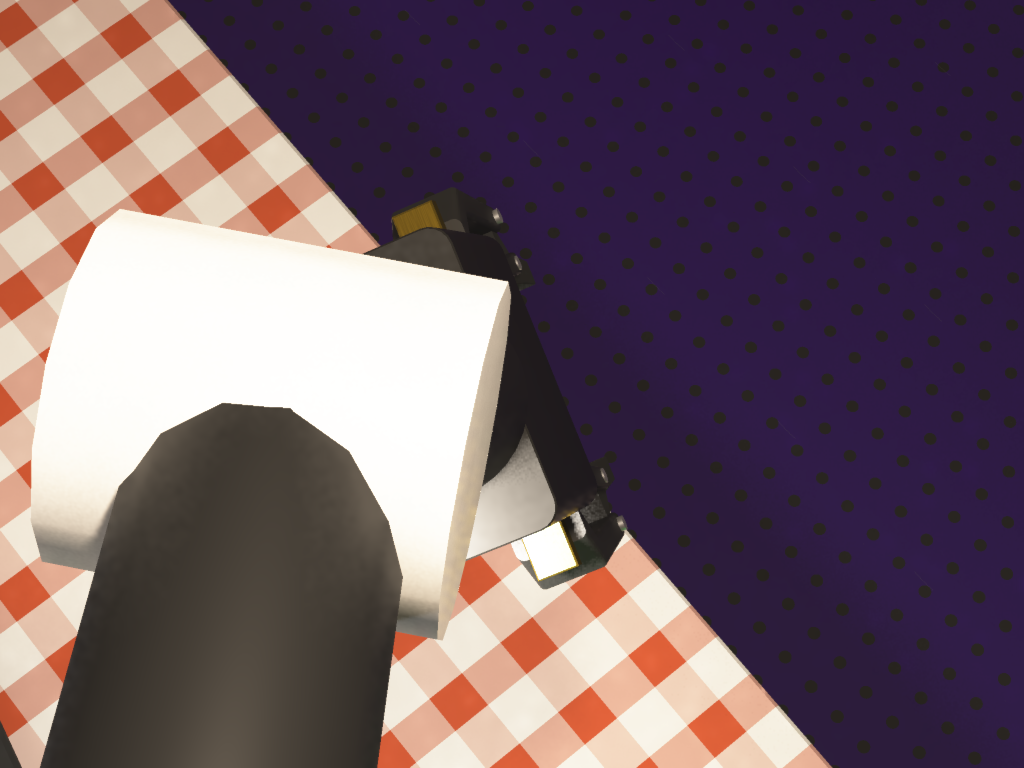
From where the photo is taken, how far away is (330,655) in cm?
34.0

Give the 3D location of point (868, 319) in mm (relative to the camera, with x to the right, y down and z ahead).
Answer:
(339, -61, 2061)

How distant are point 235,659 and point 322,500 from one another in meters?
0.040

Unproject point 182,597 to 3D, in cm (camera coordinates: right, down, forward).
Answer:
(-5.1, 3.3, 33.8)

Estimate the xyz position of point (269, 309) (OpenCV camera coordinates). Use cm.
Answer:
(-4.2, -1.3, 37.9)

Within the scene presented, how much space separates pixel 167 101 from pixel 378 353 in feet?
2.444

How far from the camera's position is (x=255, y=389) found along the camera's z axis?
1.223 feet

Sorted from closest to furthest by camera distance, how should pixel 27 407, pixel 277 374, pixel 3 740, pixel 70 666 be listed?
pixel 70 666 → pixel 277 374 → pixel 3 740 → pixel 27 407

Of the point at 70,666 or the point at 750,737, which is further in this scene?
the point at 750,737

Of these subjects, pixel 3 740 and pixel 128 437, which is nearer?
pixel 128 437

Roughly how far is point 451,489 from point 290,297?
0.045m

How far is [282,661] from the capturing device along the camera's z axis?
0.333 m

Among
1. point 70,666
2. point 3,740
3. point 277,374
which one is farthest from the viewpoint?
point 3,740

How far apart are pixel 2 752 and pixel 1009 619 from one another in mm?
1207

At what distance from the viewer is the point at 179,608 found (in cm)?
33.7

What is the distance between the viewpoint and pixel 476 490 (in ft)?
1.387

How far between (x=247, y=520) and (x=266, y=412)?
0.026 meters

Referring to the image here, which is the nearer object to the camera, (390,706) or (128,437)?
(128,437)

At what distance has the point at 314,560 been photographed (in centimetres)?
35.0

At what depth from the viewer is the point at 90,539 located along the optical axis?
15.16 inches

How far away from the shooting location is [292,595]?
0.343 m

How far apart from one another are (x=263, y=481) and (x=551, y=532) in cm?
23.0

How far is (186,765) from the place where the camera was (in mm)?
314
